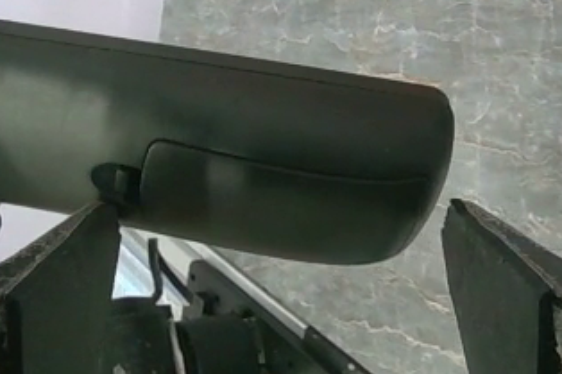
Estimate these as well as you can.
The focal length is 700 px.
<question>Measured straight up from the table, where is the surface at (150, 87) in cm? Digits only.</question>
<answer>24.2</answer>
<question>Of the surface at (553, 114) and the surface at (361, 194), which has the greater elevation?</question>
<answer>surface at (361, 194)</answer>
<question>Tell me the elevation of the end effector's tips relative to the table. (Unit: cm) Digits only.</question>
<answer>21.4</answer>
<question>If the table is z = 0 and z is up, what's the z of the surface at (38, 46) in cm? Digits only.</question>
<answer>25.8</answer>
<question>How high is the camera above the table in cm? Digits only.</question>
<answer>30.3</answer>
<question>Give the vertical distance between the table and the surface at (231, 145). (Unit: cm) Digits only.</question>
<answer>23.0</answer>
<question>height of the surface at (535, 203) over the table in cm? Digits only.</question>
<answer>0.0</answer>
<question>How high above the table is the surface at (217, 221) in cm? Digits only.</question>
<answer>22.8</answer>
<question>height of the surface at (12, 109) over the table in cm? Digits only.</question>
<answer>26.3</answer>
